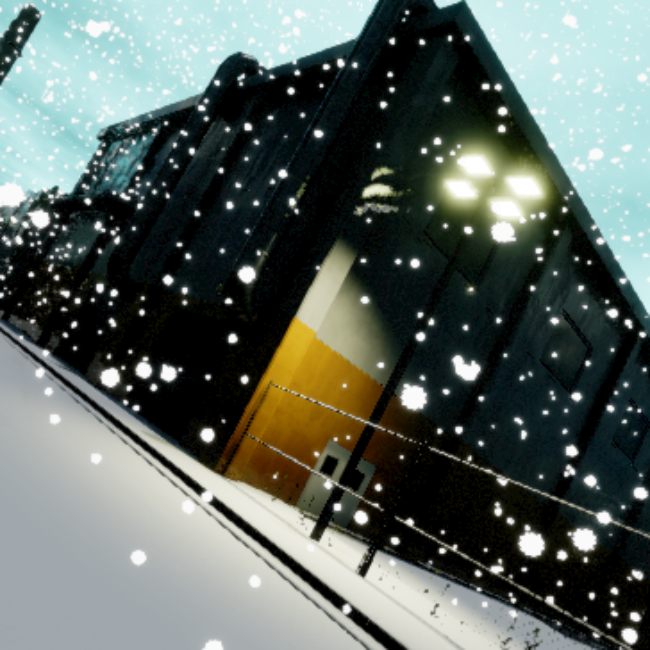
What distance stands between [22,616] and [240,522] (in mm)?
7279

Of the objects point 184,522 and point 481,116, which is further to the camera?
point 481,116

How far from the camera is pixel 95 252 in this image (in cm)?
3185

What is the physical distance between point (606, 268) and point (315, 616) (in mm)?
23711

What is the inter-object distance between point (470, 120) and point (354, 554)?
14985 millimetres

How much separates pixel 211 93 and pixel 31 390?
17120mm

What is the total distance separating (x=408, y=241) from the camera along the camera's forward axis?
19.8m

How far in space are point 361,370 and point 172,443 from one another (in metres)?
6.69

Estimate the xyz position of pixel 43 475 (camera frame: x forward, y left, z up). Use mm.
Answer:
(7284, 3835, -2061)

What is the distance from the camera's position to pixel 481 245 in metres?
22.7

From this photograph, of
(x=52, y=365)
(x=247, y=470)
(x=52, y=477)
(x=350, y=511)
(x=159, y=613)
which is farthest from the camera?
(x=52, y=365)

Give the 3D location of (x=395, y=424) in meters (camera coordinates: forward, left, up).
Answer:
(20.96, -2.47, -3.66)

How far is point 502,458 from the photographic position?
26051 mm

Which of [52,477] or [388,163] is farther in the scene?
[388,163]

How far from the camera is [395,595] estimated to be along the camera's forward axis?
11.4 m

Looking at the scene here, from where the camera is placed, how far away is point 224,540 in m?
9.30

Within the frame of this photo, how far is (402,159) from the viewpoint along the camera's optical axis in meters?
18.3

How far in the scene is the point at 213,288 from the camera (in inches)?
845

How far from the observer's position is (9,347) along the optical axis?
2307 cm

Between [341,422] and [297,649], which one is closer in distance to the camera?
[297,649]

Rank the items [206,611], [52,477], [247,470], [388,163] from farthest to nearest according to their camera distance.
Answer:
[388,163], [247,470], [52,477], [206,611]

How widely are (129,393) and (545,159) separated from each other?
58.9 ft

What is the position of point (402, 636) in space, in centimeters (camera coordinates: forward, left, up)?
(798, -108, -443)
